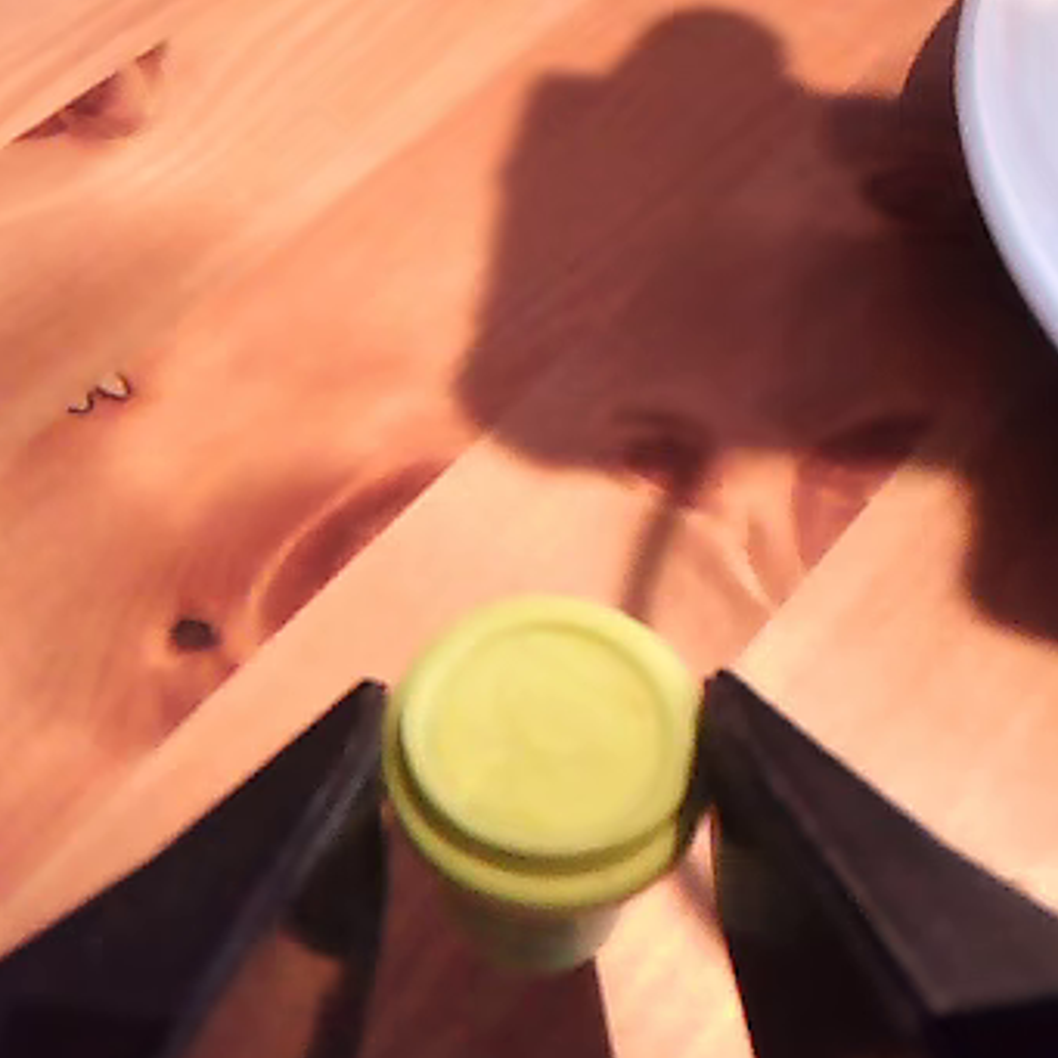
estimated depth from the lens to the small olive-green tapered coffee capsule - 12 centimetres
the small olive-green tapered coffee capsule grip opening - 3 centimetres
